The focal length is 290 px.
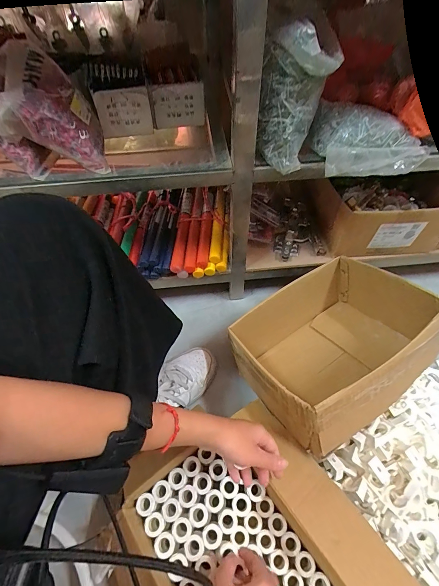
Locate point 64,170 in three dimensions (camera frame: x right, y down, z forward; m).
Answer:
(-0.218, -0.172, 0.412)

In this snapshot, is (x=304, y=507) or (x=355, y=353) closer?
(x=304, y=507)

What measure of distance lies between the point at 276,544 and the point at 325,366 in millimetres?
282

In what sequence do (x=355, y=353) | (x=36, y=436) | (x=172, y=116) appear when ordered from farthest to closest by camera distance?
1. (x=355, y=353)
2. (x=172, y=116)
3. (x=36, y=436)

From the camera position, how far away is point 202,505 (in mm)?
407

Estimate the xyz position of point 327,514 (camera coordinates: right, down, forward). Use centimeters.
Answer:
(13.9, 28.6, 37.9)

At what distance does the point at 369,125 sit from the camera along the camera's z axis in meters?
0.40

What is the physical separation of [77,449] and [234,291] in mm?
493

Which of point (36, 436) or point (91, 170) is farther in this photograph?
point (91, 170)

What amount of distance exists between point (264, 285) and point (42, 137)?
505mm

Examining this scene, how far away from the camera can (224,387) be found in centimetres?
57.4

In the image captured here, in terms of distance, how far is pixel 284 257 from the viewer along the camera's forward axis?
2.002ft

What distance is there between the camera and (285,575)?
0.39 meters

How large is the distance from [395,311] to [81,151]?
573 mm

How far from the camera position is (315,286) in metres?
0.60

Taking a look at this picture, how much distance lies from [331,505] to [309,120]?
51.1cm

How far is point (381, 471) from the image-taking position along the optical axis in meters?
0.43

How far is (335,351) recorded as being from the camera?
1.854 feet

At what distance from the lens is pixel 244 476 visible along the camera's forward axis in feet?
1.23

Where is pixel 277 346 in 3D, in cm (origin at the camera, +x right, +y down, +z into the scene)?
(12.3, 11.3, 61.7)

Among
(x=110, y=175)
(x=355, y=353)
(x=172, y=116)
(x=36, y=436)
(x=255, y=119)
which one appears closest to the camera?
(x=36, y=436)

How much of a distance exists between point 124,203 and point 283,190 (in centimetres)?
36.0

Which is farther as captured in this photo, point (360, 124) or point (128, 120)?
point (128, 120)
